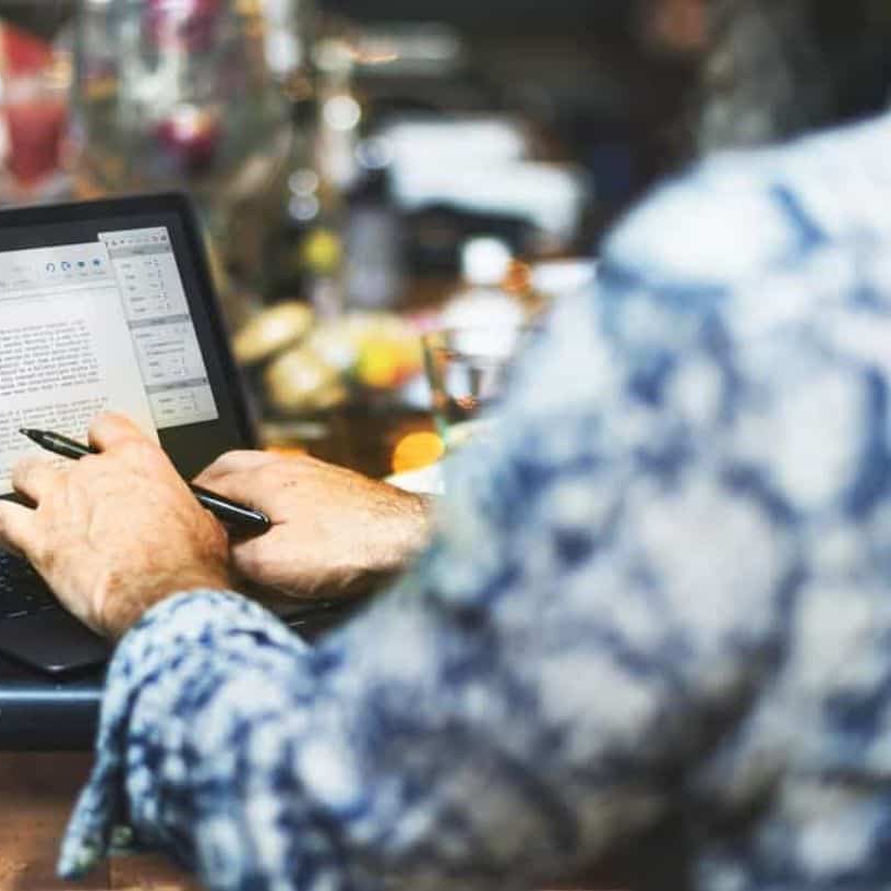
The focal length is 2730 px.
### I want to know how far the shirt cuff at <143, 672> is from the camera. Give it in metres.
I'd estimate 1.240 m.

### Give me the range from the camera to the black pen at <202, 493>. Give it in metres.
1.463 m from the camera.

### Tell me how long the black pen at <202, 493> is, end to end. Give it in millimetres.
Probably 142 mm.

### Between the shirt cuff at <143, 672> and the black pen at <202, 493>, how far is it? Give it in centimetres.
Straight line: 23.7 cm.

